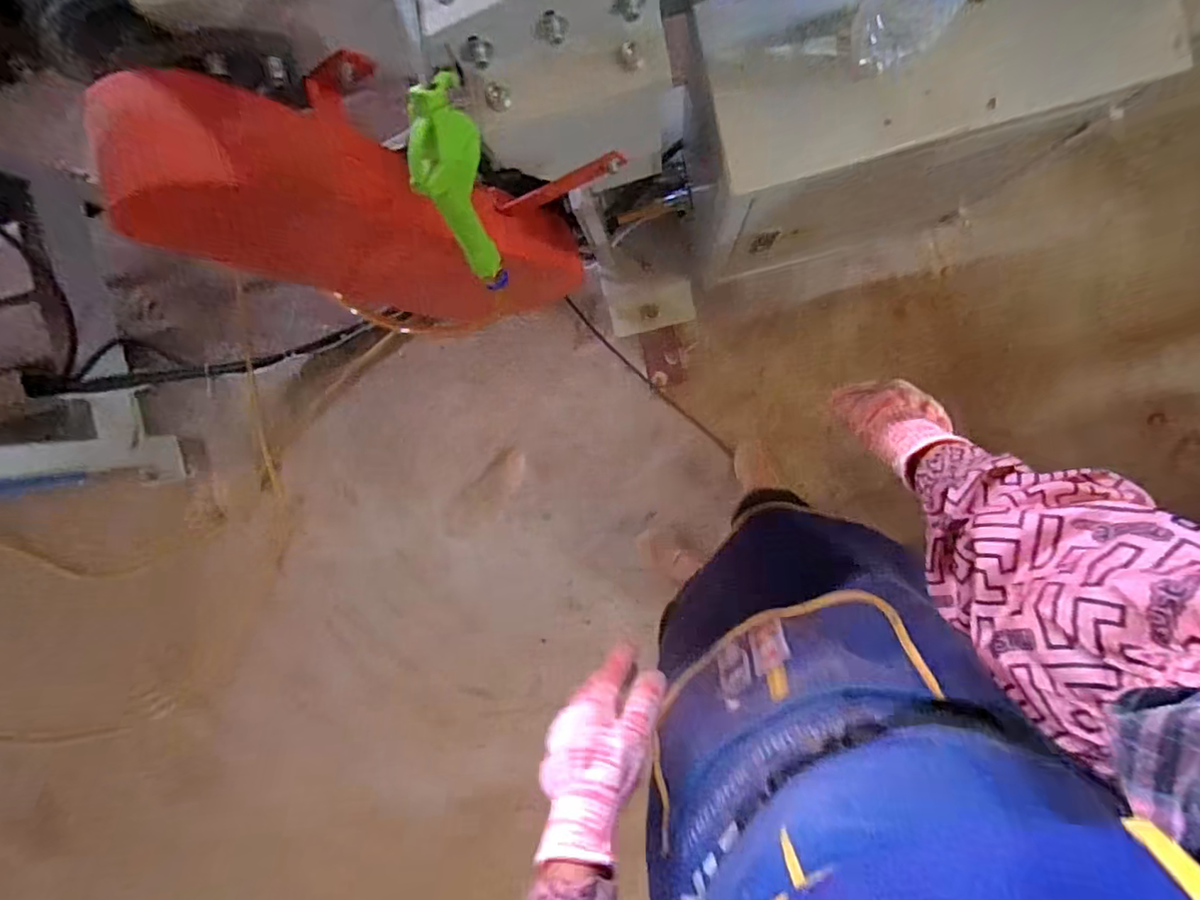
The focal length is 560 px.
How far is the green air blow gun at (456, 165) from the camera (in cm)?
37.6
